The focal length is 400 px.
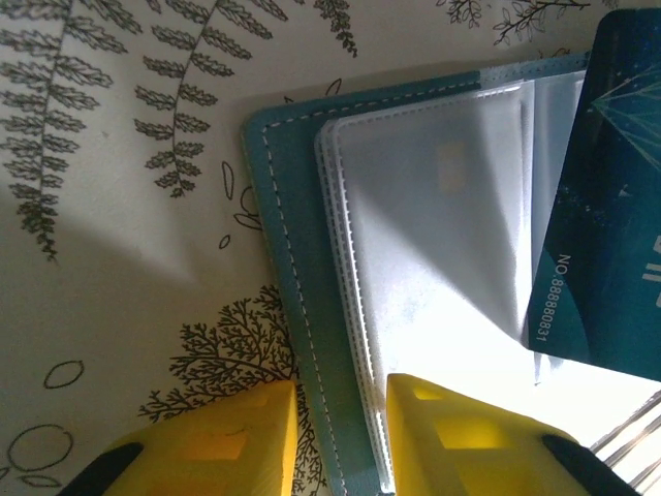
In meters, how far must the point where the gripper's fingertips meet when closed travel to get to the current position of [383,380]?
0.011

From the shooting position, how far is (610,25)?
0.082 meters

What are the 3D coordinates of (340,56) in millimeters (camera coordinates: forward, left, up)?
(82, -1, 39)

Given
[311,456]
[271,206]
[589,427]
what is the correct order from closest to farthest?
[271,206]
[311,456]
[589,427]

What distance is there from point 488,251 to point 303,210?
0.051 m

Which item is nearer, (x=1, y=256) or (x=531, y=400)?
(x=1, y=256)

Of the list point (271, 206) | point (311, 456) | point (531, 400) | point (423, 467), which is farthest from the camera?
point (531, 400)

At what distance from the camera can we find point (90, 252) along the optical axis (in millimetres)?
67

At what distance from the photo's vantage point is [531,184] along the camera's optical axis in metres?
0.104

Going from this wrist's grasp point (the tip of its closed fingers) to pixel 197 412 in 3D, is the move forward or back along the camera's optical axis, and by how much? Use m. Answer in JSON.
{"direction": "back", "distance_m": 0.019}

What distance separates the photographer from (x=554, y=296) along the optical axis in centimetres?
10.7

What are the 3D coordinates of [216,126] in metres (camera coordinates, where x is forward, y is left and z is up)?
(0.073, 0.021, 0.022)

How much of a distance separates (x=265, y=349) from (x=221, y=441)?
0.020 meters

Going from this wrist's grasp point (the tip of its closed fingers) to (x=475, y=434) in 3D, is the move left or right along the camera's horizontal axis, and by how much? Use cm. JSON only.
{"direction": "right", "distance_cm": 2.4}

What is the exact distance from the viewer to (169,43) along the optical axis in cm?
6.7

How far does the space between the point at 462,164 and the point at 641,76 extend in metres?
0.039

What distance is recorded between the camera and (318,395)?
3.64 inches

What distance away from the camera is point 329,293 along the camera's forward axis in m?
0.086

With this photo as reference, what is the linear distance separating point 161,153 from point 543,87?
9.3 centimetres

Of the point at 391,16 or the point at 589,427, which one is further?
the point at 589,427

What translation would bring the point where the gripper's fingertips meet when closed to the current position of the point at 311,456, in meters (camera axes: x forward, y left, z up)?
(0.006, 0.007, -0.017)

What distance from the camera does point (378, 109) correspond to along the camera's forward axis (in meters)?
0.083

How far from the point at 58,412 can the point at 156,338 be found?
2.0 cm

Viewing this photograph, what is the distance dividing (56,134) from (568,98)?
0.118 metres

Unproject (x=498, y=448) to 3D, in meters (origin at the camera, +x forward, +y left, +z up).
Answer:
(0.060, -0.025, -0.030)

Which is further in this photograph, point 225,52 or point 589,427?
point 589,427

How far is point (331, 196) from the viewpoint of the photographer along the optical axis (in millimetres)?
80
